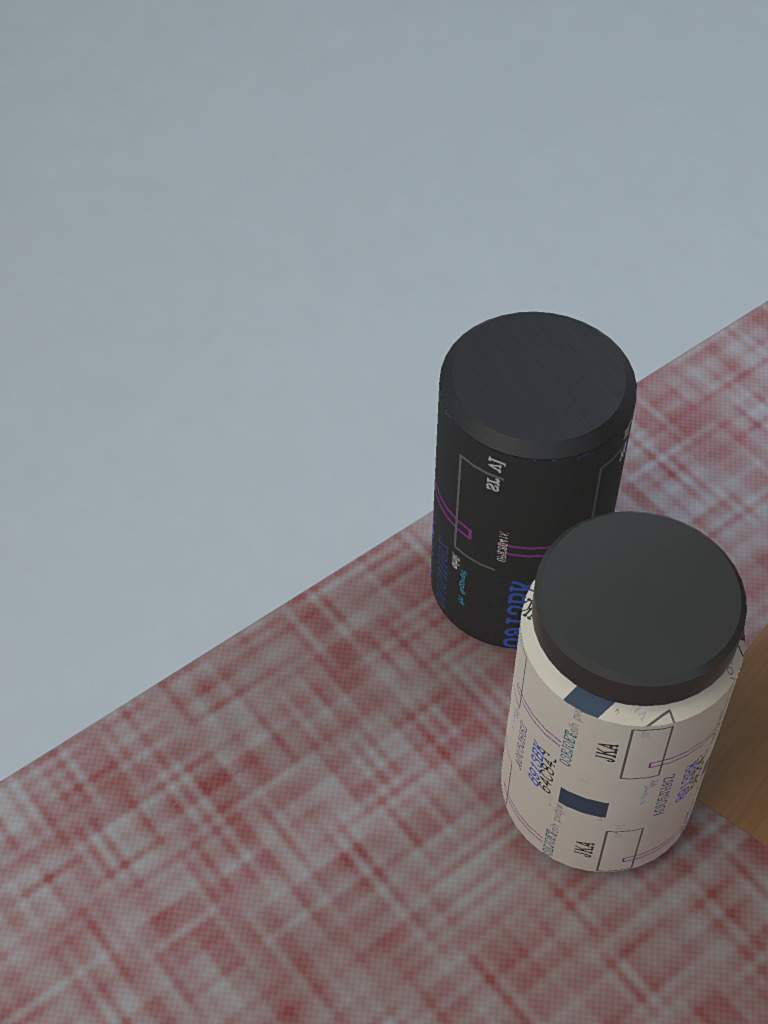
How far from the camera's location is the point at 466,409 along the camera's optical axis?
0.53m

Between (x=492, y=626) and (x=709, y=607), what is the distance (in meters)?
0.14

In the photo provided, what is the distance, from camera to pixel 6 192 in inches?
85.11

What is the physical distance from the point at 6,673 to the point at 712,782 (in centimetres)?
124.3

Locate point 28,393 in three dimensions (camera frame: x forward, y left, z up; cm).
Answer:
(194.6, 42.9, 14.3)

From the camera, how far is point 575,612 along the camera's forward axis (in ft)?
1.55

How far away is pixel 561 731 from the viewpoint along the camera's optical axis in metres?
0.49

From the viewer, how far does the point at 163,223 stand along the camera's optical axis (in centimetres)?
212.6

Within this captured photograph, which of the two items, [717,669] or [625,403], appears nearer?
[717,669]

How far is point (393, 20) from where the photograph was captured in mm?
2392

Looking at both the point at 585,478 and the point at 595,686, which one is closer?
the point at 595,686

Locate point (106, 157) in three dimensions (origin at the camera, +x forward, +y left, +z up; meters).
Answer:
(2.205, 0.380, 0.485)

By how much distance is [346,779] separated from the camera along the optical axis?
581 mm

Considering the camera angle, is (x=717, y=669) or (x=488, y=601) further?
(x=488, y=601)

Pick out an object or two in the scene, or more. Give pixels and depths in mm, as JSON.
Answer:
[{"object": "can", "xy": [521, 458], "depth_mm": 520}]

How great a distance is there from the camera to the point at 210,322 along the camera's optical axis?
2.02 meters

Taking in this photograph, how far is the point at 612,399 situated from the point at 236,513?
133.1 centimetres

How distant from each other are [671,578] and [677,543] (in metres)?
0.01
